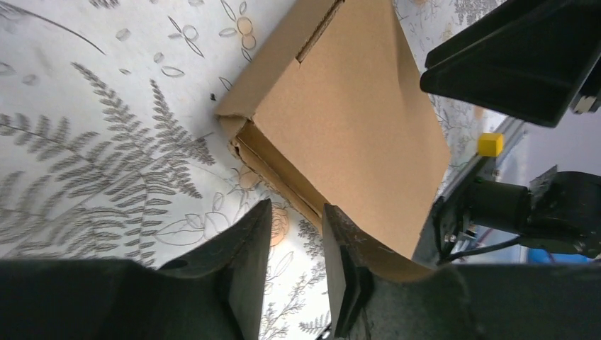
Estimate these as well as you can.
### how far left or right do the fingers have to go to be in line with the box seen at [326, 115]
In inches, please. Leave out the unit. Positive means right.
0.6

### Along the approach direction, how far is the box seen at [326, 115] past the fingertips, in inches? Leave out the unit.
2.0

